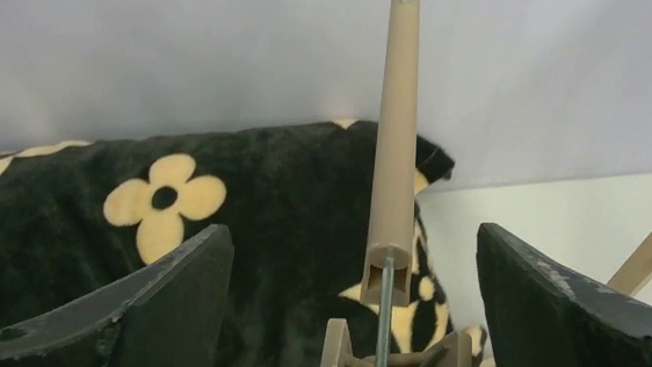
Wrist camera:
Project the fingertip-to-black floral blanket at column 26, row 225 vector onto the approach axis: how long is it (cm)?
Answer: 15.0 centimeters
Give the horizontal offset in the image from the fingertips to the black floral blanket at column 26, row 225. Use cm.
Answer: left: 27.6 centimeters
